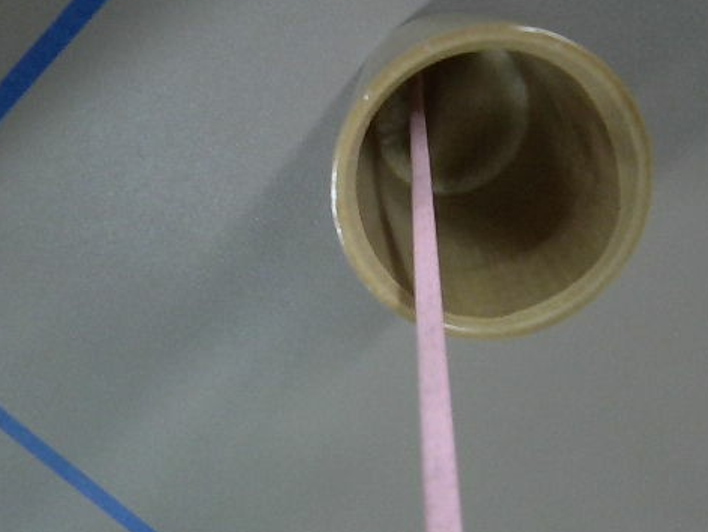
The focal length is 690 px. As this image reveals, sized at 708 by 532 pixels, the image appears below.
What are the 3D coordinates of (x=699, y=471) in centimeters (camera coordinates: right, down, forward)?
(17.4, 10.3, 34.8)

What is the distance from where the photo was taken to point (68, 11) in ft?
0.938

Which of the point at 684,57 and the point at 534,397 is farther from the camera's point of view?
the point at 534,397

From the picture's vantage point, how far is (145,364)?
1.130 ft

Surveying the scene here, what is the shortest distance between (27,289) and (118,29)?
13.0 cm

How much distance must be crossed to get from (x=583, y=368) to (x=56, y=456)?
0.880 feet

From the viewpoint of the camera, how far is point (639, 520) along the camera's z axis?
0.361 meters

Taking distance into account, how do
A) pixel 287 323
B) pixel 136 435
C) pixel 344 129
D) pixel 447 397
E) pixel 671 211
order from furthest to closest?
pixel 136 435 → pixel 287 323 → pixel 671 211 → pixel 344 129 → pixel 447 397

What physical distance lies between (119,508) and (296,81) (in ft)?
0.797

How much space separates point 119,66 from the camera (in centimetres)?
29.4

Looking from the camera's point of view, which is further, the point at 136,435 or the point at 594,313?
the point at 136,435

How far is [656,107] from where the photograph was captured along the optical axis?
0.285 meters

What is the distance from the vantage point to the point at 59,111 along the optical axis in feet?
0.991

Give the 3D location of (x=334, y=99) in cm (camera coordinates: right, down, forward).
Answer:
(-0.8, -7.0, 29.2)

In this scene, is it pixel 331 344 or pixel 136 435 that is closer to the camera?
pixel 331 344

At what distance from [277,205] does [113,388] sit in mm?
127

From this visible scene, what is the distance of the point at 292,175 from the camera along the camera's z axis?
30.6 centimetres

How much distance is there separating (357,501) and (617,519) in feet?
0.442

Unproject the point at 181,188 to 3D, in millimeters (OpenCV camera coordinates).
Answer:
(-77, -35, 312)

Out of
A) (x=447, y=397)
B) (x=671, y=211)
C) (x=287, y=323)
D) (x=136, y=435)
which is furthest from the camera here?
(x=136, y=435)

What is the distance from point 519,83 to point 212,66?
5.03 inches

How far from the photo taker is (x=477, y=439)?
0.349 meters

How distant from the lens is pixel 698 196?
297 millimetres
